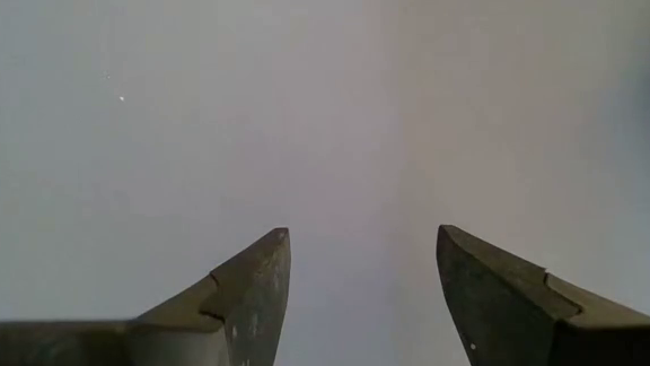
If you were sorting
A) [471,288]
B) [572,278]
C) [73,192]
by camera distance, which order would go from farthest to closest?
[73,192]
[572,278]
[471,288]

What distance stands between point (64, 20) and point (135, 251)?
139mm

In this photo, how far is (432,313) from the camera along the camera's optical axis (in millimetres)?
155

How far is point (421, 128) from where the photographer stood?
17.5 centimetres

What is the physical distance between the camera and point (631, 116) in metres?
0.169

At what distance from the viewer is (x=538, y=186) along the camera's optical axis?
0.165m

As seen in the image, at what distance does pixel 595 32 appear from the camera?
7.11 inches

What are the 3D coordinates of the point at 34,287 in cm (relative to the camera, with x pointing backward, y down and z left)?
(-16.9, 4.9, 13.5)

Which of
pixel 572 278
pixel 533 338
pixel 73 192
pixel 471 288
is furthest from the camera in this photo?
pixel 73 192

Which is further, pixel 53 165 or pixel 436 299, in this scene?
pixel 53 165

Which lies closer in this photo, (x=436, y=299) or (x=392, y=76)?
(x=436, y=299)

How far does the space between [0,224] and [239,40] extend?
0.149 m

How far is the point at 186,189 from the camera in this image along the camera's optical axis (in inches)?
6.90

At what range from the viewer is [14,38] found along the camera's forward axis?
202mm

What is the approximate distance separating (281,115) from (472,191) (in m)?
0.097

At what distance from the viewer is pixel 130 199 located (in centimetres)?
17.6

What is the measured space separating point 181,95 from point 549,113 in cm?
18.1

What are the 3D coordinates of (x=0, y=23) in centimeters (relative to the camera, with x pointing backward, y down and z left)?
(-20.5, -9.0, 18.2)

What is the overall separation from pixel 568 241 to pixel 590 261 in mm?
12

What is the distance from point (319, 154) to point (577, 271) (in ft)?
0.406

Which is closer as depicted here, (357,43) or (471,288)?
(471,288)

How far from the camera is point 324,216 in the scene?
0.168 m

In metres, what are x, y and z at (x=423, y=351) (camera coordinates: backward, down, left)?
(-0.152, 0.070, -0.041)
